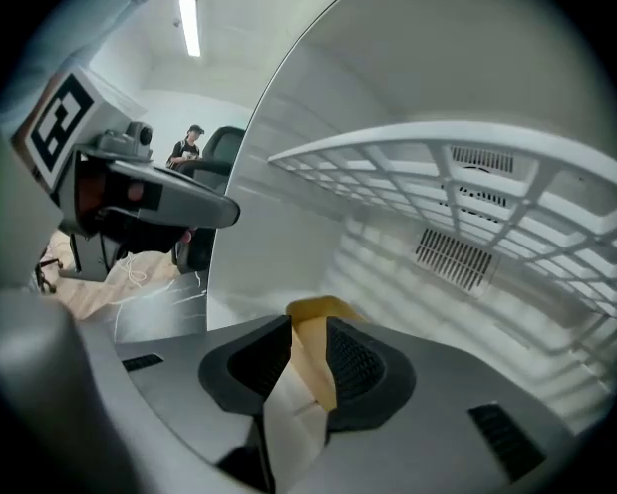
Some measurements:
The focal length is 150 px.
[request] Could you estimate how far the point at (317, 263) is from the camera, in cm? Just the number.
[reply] 27.9
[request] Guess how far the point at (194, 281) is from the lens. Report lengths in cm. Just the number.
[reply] 32.4
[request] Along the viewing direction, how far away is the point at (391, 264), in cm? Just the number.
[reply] 19.9
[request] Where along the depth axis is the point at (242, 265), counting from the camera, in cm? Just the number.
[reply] 21.3
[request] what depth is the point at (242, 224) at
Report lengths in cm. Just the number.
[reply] 19.1
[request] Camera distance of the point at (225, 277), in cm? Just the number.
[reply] 20.7
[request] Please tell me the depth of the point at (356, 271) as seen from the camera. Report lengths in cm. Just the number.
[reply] 24.8
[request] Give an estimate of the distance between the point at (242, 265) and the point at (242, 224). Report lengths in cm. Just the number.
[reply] 6.4
